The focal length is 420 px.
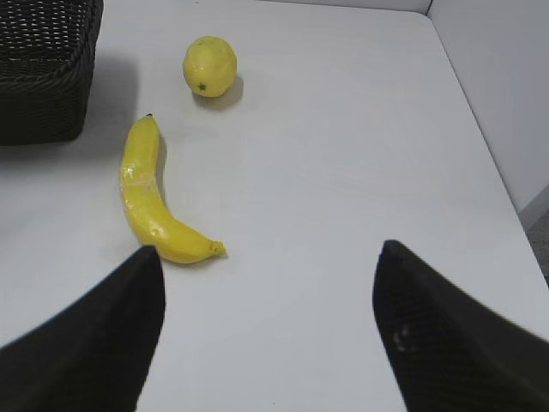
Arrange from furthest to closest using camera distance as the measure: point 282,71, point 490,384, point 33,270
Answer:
point 282,71
point 33,270
point 490,384

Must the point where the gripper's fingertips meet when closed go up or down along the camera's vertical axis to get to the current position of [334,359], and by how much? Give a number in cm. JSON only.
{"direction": "down", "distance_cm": 10.8}

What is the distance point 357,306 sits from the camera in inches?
14.21

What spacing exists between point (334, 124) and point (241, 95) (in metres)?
0.122

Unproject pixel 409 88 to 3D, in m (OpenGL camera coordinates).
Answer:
(0.173, 0.132, -0.551)

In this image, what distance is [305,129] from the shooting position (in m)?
0.493

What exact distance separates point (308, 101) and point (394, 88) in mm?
118

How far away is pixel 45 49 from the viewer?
528 mm

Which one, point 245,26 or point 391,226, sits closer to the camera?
point 391,226

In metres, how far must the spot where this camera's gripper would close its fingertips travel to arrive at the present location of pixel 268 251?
0.270

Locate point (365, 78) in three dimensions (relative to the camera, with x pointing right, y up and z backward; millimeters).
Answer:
(119, 148, -560)

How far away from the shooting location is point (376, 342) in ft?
1.138

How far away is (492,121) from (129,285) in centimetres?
49.7

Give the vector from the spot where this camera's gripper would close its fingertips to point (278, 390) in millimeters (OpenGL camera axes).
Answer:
(3, -125, -198)

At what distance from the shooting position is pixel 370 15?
26.21 inches

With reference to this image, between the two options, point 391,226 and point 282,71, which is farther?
point 282,71

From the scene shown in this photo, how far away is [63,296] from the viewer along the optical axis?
0.357m

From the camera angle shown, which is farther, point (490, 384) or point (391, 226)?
point (391, 226)

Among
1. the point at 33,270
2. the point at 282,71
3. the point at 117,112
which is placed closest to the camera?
the point at 33,270

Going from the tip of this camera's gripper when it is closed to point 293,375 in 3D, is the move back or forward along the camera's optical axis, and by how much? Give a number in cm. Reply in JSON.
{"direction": "forward", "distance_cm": 20.4}

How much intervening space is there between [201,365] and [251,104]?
12.16 inches

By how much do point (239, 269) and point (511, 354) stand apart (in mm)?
319

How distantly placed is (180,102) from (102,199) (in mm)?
160

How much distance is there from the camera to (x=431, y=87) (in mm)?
557

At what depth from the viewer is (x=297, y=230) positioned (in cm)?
40.5

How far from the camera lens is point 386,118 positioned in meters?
0.511

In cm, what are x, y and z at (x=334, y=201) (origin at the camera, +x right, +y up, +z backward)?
(5.9, -1.1, -42.8)
